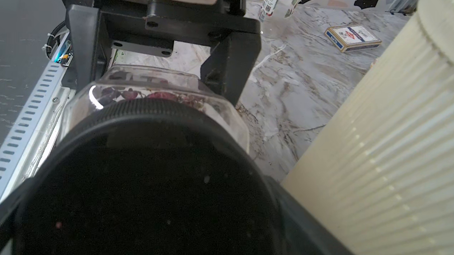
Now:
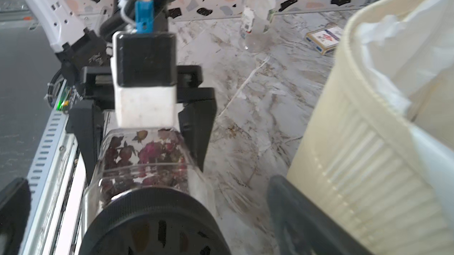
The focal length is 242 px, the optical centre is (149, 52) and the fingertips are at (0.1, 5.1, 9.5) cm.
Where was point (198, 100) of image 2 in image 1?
[238, 32]
